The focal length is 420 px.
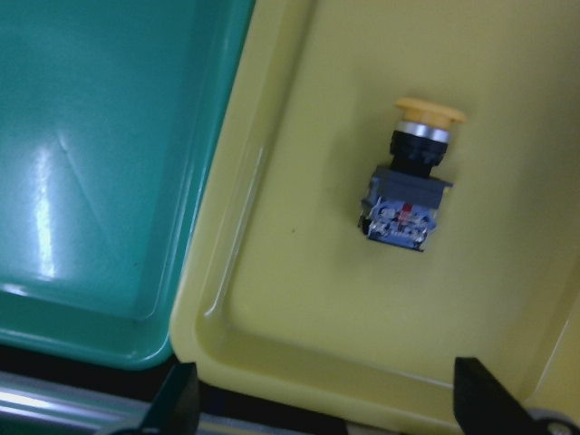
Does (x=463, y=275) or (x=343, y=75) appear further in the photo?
(x=463, y=275)

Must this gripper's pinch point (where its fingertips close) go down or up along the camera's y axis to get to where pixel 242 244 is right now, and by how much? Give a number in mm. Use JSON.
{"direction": "up", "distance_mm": 42}

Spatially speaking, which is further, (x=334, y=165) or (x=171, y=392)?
(x=334, y=165)

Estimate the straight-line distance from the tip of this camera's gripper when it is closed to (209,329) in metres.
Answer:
0.100

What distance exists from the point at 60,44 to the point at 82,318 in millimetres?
154

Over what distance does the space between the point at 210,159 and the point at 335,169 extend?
0.240 feet

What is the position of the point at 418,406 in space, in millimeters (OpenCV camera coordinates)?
(76, 114, 254)

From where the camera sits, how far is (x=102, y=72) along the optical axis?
0.753 ft

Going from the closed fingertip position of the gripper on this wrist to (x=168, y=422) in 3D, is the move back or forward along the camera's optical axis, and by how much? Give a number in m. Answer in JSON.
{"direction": "back", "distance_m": 0.049}

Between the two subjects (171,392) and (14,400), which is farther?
(14,400)

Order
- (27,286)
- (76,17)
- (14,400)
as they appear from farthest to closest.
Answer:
1. (27,286)
2. (76,17)
3. (14,400)

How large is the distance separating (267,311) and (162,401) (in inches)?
5.62

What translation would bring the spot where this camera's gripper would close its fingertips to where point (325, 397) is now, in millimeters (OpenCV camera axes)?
(8, 45, 81)

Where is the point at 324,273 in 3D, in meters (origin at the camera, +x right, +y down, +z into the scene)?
(0.020, 0.034, 0.257)

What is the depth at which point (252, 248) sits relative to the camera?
0.251 metres

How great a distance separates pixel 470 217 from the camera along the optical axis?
256 mm

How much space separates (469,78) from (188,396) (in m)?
0.219

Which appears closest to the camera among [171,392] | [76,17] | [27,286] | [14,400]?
[171,392]

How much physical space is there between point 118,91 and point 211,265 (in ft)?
0.357

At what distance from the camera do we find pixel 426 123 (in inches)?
8.42

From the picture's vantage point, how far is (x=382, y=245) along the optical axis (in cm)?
25.6

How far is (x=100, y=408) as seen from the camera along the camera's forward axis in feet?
0.681

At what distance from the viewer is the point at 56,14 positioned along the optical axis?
0.223m

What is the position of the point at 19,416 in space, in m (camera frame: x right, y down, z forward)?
(-0.125, 0.091, 0.192)

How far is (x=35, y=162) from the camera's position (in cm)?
23.6

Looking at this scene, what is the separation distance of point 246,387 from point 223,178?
0.118 metres

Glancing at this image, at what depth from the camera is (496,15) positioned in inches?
9.22
